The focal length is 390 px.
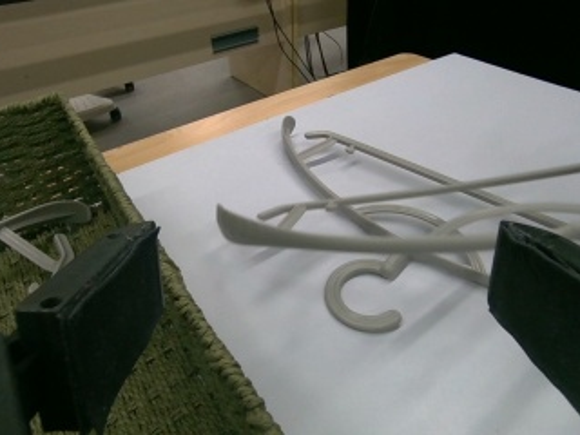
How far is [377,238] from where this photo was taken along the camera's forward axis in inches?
12.87

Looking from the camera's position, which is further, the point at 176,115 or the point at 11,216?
the point at 176,115

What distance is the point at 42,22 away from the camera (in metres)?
1.154

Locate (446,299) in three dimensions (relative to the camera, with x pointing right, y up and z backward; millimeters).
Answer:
(116, -61, -292)

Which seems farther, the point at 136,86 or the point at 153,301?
the point at 136,86

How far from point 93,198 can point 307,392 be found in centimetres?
26.2

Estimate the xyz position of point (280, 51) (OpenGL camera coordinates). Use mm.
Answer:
(-45, 747, -1768)

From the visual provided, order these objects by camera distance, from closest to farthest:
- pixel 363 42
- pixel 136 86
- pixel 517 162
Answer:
1. pixel 517 162
2. pixel 363 42
3. pixel 136 86

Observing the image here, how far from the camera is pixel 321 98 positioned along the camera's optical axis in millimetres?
603

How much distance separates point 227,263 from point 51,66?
124.9cm

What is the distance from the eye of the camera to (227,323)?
0.282 m

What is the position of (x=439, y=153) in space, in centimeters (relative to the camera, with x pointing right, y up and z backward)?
(16.9, 7.3, -44.5)

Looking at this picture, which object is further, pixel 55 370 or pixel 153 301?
pixel 153 301

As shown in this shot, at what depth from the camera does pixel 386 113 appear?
0.522 metres

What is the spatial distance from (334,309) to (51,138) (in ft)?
0.877

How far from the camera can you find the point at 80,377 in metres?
0.063

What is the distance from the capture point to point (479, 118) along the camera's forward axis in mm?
504

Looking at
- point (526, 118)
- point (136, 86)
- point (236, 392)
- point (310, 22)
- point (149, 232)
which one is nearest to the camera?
point (149, 232)

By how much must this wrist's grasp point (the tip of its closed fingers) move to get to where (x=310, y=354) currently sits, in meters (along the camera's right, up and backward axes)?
(0.006, -0.084, -0.148)

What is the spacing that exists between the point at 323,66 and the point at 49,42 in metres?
1.231

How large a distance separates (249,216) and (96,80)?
48.80 inches

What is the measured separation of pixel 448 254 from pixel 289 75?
1.661 metres

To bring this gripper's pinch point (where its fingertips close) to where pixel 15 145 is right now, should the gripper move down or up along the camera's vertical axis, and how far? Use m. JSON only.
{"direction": "up", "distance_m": 0.065}

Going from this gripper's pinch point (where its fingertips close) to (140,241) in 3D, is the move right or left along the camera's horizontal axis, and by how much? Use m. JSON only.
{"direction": "left", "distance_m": 0.040}

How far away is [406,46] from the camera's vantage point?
132.0 cm

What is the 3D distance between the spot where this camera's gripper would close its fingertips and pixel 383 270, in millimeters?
208

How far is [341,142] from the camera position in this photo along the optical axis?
436 millimetres
